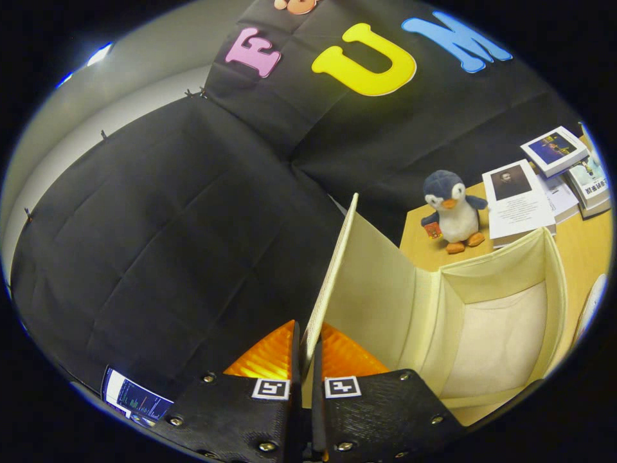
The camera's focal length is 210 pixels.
1. Which is nearer to us in this shot, point (332, 112) or point (472, 328)?
point (472, 328)
2. Distance of point (420, 125) from the lens? Give it in cm. No need to be exact. Leave out the unit.
58
3. Work out how far point (390, 190) is from the camera's viewpoint. Give it in cm. No need to be exact. Leave out the unit.
87
4. what is distance of point (139, 175) to the camera
Give it in cm. No need to be exact. Leave out the unit.
51
5. Work out which of point (321, 141) and point (219, 173) is closer to the camera.
point (219, 173)
